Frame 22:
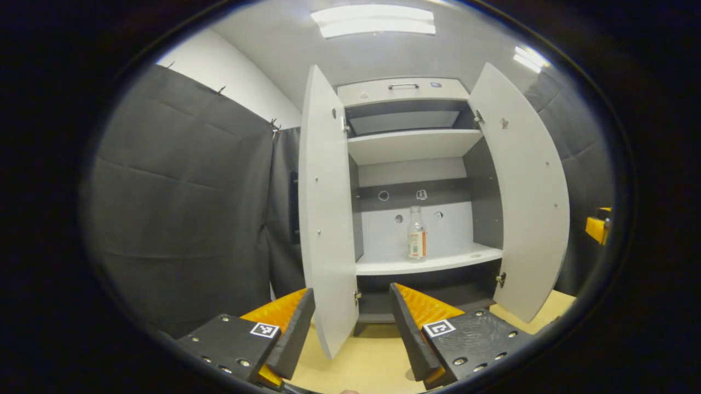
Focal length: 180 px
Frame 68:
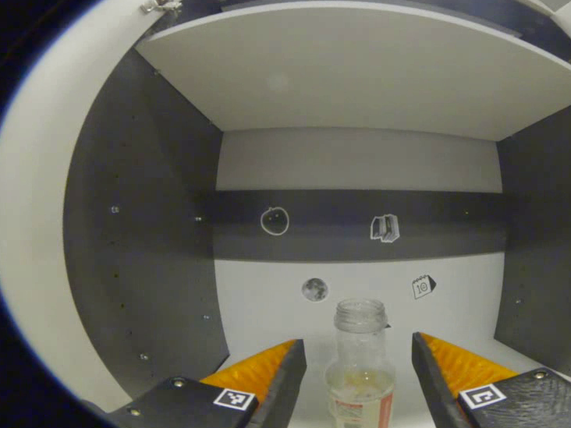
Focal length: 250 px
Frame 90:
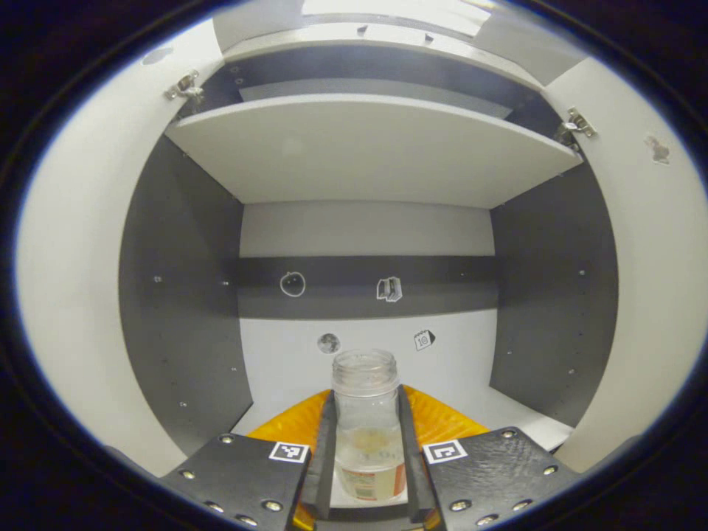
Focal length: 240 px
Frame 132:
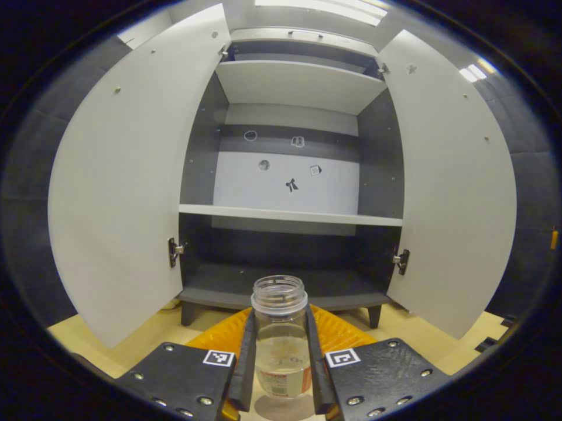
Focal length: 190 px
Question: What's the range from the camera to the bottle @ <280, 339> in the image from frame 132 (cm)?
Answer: Depth: 9.6 centimeters.

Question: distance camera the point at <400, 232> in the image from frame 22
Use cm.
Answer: 73.6 centimeters, roughly.

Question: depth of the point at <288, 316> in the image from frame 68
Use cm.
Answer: It's 37.5 centimeters away.

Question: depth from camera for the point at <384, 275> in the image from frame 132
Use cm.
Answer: 39.1 centimeters or so.

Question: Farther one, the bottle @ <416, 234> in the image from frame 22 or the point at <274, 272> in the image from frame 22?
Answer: That's the point at <274, 272> in the image from frame 22.

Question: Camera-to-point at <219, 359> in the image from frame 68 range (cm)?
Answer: Roughly 34.9 centimeters.

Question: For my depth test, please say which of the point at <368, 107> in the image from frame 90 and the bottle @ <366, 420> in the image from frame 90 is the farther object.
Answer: Looks like the point at <368, 107> in the image from frame 90.

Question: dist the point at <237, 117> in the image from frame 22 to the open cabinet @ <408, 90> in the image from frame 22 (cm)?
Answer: Close to 108.8 centimeters.

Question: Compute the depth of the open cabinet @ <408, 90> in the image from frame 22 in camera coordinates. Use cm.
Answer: 50.9 centimeters or so.

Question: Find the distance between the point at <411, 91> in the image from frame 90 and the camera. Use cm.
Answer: Maybe 27.9 centimeters.

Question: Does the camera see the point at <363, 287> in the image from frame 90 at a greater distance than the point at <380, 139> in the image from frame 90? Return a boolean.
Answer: True

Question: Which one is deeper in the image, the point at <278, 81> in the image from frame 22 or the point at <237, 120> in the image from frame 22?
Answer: The point at <278, 81> in the image from frame 22 is the more distant one.

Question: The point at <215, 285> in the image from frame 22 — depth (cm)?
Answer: I'd estimate 57.7 centimeters.

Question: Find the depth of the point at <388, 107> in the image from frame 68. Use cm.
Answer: I'd say 29.0 centimeters.

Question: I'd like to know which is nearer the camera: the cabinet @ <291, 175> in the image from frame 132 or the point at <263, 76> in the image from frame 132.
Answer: The point at <263, 76> in the image from frame 132.

